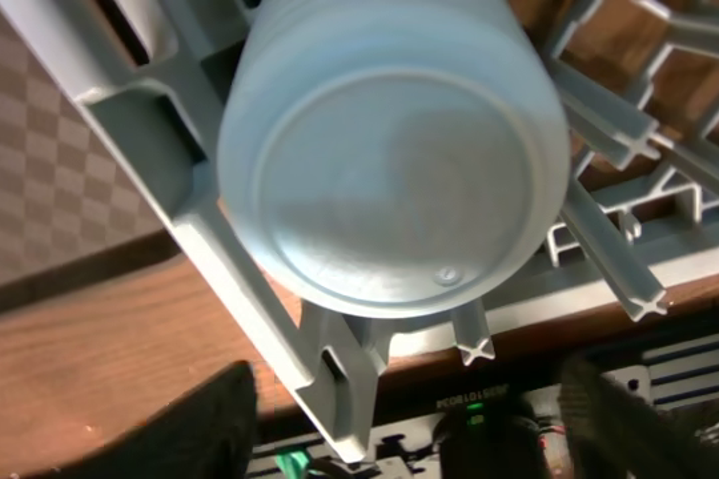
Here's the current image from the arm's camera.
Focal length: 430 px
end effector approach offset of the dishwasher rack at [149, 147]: 3.0 centimetres.
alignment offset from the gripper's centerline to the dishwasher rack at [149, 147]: Left 5.9 centimetres, then up 4.8 centimetres.
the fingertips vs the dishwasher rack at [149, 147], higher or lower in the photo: Lower.
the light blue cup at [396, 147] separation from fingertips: 5.6 centimetres.
